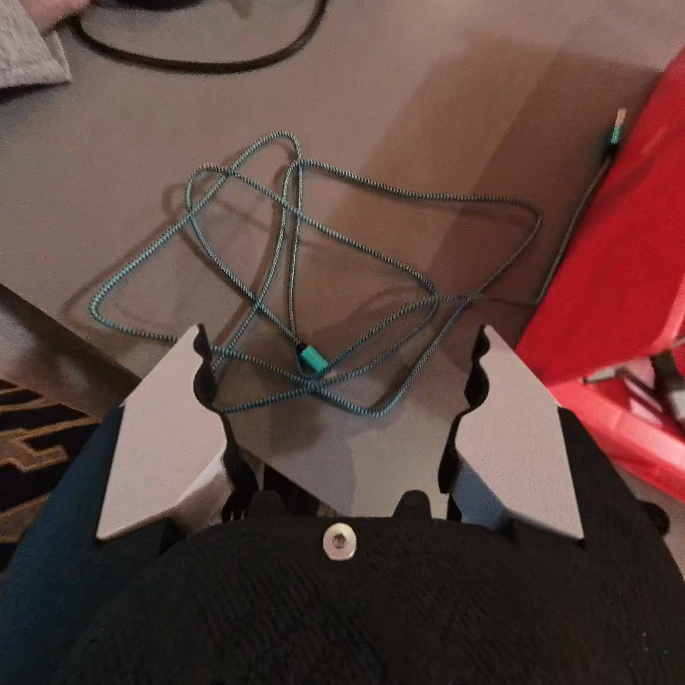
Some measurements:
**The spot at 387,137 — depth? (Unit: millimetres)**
206 mm

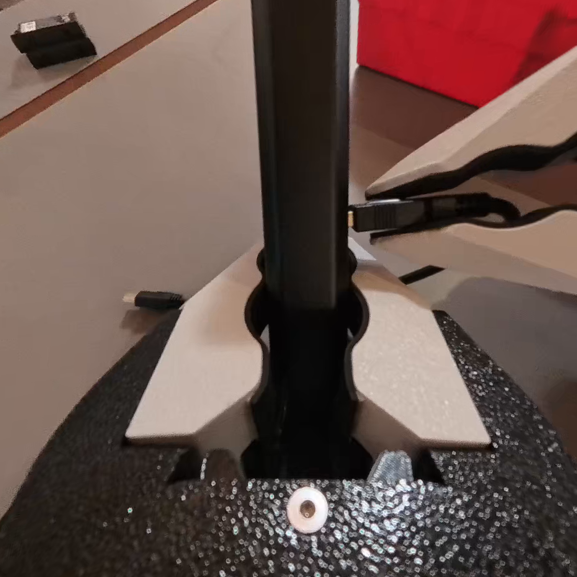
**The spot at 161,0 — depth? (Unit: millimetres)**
370 mm

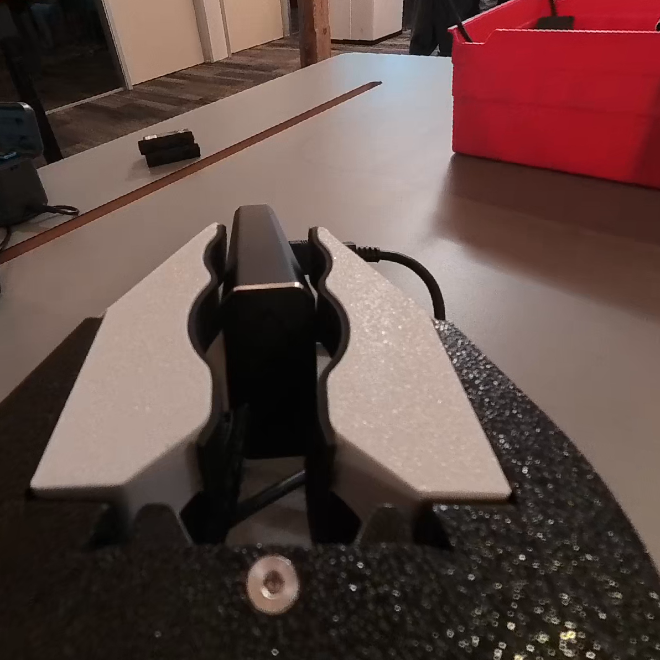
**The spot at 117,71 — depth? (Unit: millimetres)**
3359 mm

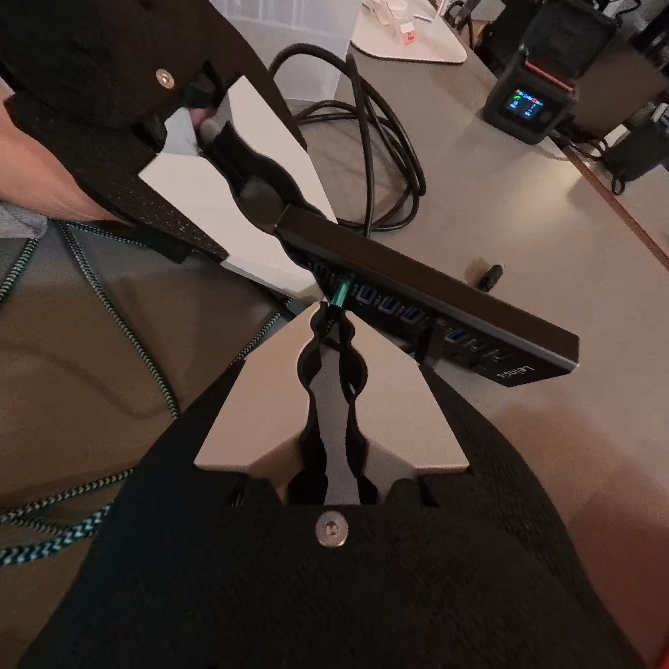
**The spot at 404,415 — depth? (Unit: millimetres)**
77 mm

